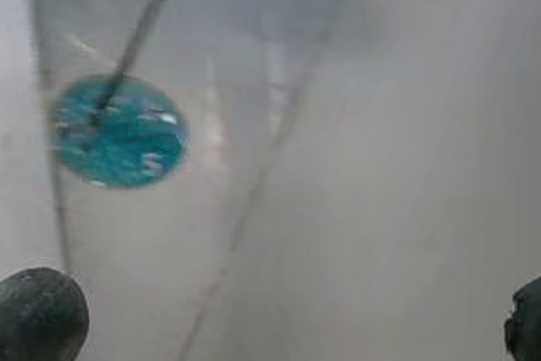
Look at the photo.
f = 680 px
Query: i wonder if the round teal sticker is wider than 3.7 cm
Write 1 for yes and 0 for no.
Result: 1
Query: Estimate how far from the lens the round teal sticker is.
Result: roughly 36.8 cm
